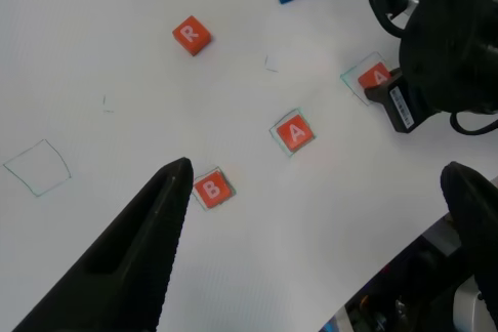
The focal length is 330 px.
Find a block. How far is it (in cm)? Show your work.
Position in the image: (191, 34)
Edges: (182, 45), (202, 26)
Size in the image = sqrt((202 - 182)^2 + (45 - 26)^2) = 28 px
Actual size ≈ 3.0 cm
Depth = focal length * actual size / size in the image = 330 * 3.0 / 28 = 35.4 cm
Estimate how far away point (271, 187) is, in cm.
37.4
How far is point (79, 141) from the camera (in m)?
0.355
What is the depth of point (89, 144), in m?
0.356
